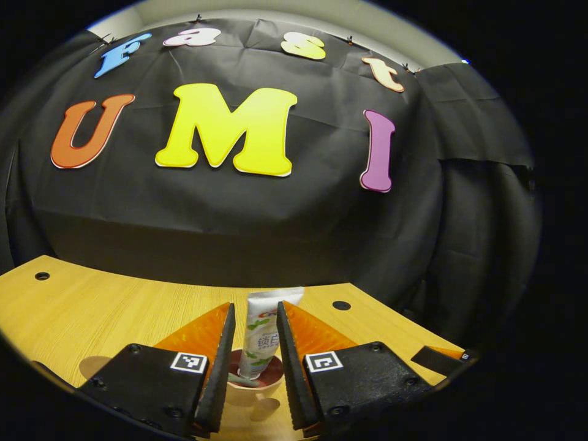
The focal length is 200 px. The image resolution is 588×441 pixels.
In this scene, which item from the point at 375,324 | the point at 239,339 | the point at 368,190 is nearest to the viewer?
the point at 239,339

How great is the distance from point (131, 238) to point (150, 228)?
0.213 feet

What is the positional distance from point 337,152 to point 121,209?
1.990 ft

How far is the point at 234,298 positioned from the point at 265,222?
0.233 meters

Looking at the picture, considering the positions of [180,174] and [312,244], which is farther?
[312,244]

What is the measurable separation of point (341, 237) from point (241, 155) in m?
0.381

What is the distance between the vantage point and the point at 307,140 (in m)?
0.502

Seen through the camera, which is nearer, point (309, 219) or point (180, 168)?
point (180, 168)

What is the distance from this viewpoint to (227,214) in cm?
44.2

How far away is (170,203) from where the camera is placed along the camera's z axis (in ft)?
1.270

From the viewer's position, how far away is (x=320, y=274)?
1.872ft

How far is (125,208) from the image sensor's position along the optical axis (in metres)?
0.337

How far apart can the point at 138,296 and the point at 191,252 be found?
188 millimetres

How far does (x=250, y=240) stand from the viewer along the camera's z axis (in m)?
0.474

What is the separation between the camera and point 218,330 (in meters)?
0.093

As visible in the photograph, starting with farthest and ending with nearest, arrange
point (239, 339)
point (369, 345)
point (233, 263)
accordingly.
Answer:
point (233, 263)
point (239, 339)
point (369, 345)

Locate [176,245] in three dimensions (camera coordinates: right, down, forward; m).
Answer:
(-0.281, 0.069, 0.406)

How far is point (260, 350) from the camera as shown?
14.2 centimetres

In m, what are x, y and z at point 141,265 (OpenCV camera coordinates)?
(-0.386, 0.134, 0.378)

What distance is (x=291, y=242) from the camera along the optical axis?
0.517 meters

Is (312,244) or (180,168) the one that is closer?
(180,168)

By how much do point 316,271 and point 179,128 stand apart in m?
0.583

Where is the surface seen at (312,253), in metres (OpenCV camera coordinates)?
(0.055, 0.104, 0.547)
